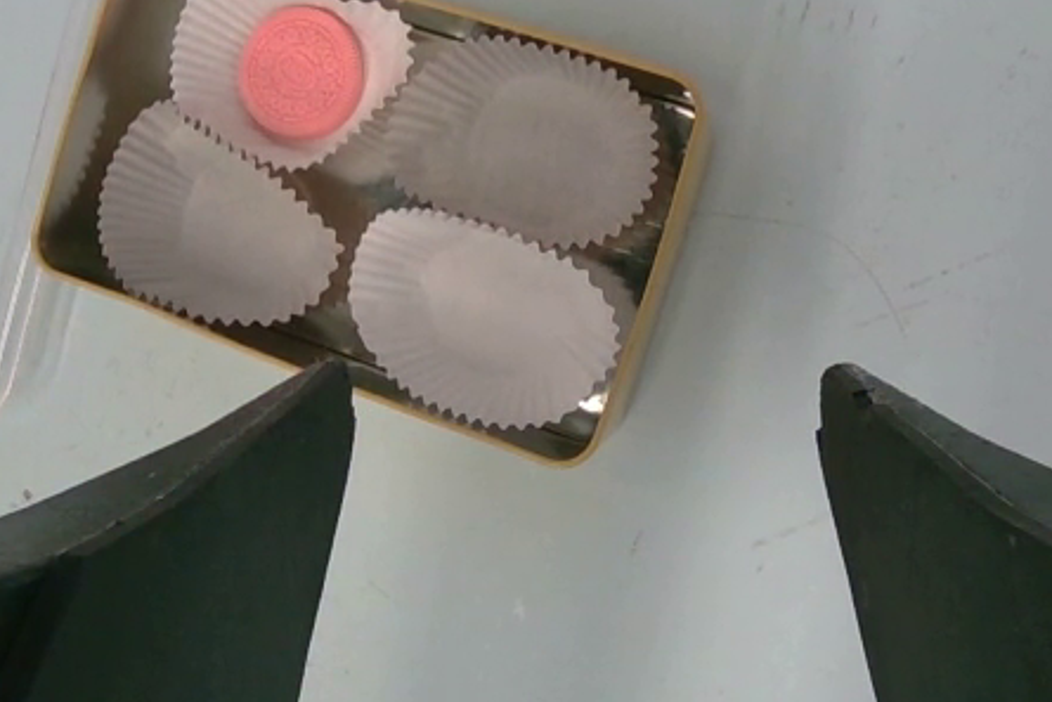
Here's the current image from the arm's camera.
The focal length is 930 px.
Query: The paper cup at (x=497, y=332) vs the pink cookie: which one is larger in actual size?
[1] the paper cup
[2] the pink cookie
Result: 1
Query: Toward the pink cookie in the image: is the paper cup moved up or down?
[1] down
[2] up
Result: 2
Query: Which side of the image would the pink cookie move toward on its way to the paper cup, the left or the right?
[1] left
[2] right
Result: 2
